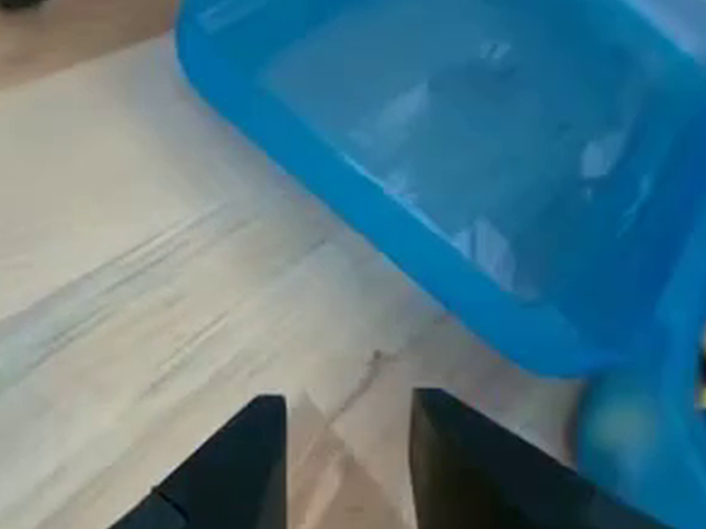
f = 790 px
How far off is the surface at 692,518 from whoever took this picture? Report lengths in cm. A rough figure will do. 19
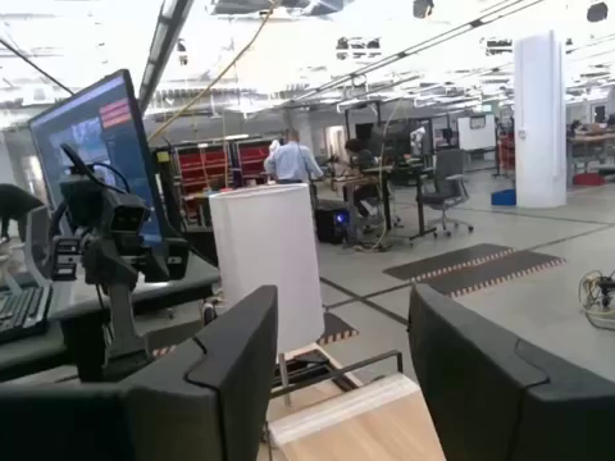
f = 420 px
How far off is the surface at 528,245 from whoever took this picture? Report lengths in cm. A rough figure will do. 399
